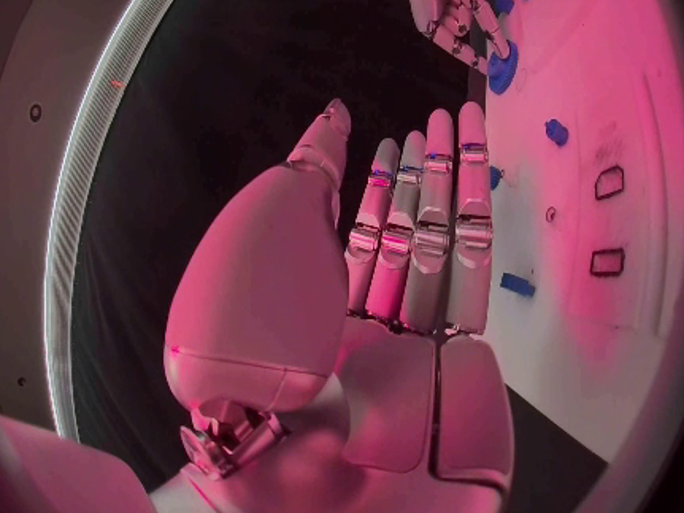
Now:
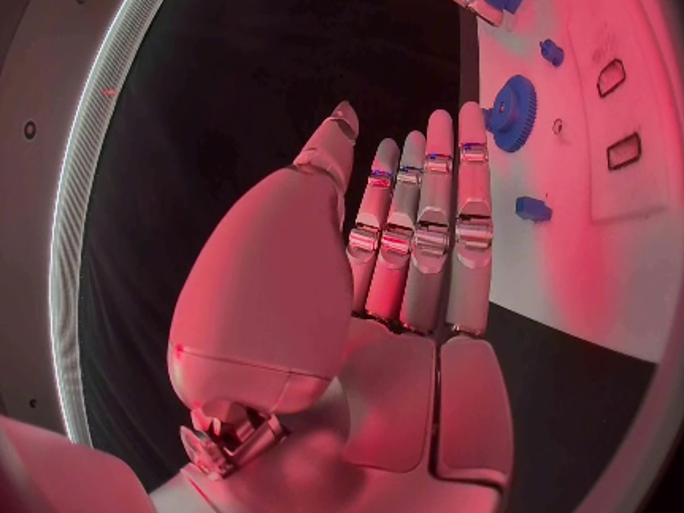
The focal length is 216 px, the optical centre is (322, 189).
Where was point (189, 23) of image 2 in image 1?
[200, 24]
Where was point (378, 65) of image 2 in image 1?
[385, 92]
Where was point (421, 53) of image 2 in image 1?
[429, 83]
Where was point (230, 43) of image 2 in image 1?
[240, 52]
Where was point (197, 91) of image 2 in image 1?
[204, 96]
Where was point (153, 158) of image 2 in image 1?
[156, 157]
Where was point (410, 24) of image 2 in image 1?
[420, 52]
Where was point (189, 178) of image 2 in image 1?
[192, 183]
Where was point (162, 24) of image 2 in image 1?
[174, 21]
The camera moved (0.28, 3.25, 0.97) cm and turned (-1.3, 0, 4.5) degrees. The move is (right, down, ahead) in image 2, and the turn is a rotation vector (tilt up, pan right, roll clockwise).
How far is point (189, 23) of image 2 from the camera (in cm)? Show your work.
In image 1: (200, 24)
Lens distortion: too large to triangulate
Depth by eye ≈ 76.3 cm
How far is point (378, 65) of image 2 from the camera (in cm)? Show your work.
In image 1: (385, 92)
Lens distortion: too large to triangulate
Depth by eye ≈ 54.7 cm
